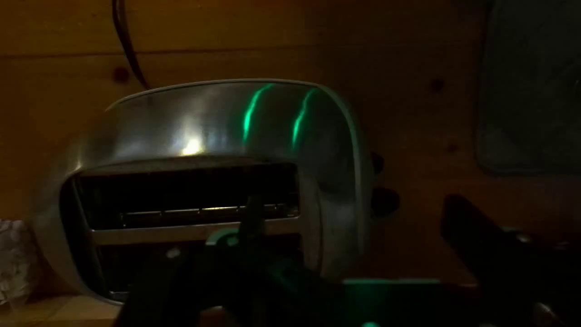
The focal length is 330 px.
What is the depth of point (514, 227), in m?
0.417
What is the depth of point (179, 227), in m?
0.221
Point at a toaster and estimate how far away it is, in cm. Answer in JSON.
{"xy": [196, 146], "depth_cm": 20.1}
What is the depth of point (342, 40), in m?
0.349
